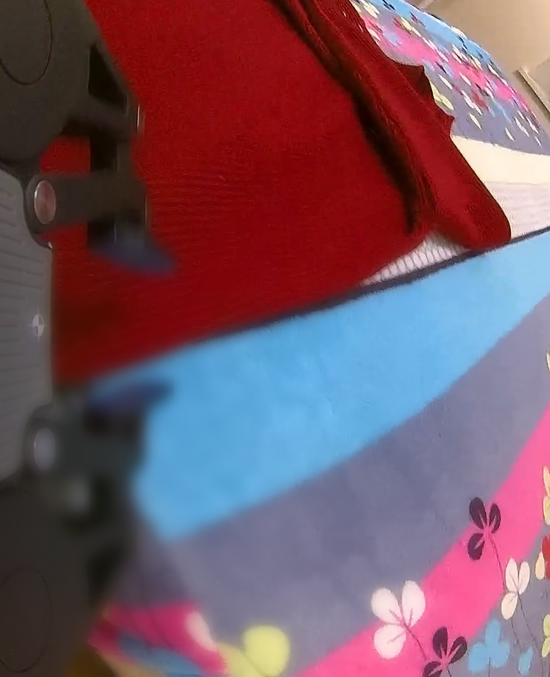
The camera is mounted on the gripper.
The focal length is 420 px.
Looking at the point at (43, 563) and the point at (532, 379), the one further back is the point at (532, 379).
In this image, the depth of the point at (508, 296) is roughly 49 cm.
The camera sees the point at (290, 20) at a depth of 43 cm.
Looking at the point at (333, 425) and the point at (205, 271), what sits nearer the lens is the point at (205, 271).
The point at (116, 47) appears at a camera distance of 25 cm.
